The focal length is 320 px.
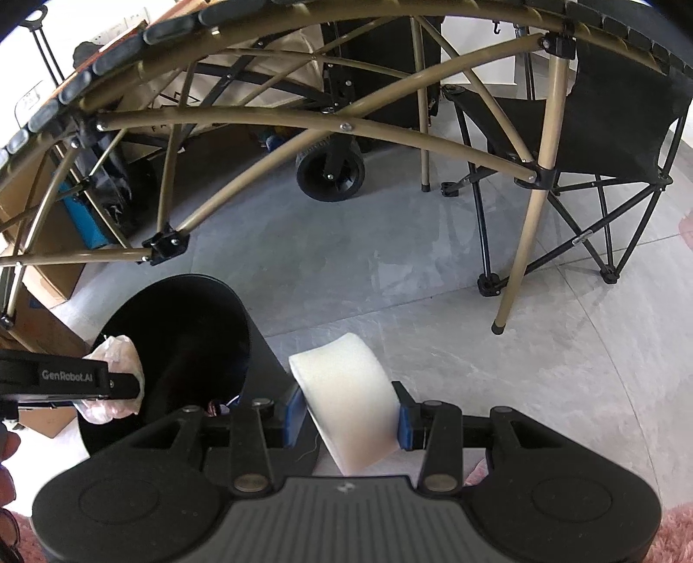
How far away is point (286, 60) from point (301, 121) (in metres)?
0.508

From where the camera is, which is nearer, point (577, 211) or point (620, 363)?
point (620, 363)

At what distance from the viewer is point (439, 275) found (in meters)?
0.608

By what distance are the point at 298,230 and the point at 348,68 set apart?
0.398m

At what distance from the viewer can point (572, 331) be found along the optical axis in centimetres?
49.1

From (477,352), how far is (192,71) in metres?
0.674

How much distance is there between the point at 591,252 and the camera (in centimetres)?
48.0

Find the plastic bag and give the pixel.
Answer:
(117, 351)

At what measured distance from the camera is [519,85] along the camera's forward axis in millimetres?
1066

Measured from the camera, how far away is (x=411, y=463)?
0.424 meters

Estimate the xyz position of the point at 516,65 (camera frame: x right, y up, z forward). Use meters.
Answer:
(0.792, 1.164, 1.020)

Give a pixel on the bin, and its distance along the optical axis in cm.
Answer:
[181,303], 33.6 cm

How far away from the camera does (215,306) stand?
33.8cm

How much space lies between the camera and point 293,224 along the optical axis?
2.484ft

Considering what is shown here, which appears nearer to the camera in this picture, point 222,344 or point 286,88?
point 222,344

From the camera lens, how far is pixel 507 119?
29.6cm

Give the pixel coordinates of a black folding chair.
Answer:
(607,142)

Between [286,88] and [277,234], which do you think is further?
[277,234]

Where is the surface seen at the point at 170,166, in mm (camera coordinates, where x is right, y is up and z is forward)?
(-217, 177, 319)

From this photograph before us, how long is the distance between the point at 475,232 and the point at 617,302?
1.192 feet
